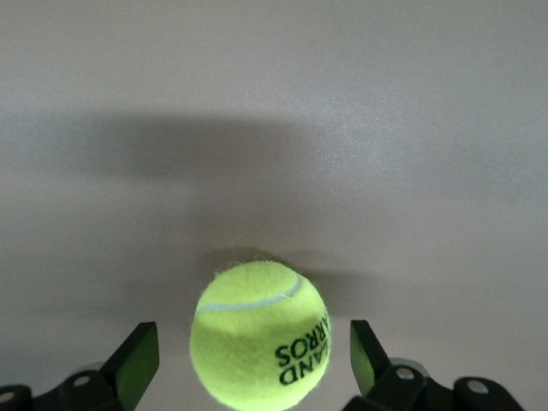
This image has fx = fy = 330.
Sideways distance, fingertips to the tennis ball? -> 0.5 centimeters to the right.
